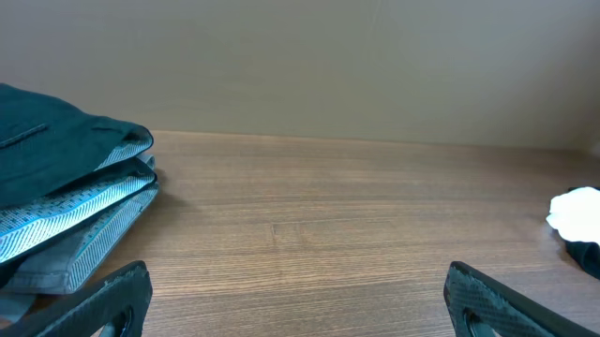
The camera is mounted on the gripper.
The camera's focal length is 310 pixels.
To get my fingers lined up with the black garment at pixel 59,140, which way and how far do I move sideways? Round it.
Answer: It comes to 9 in to the left.
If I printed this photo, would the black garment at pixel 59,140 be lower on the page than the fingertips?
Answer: No.
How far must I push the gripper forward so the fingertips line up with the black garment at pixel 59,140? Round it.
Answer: Around 8 in forward.
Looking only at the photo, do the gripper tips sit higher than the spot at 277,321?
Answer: Yes.
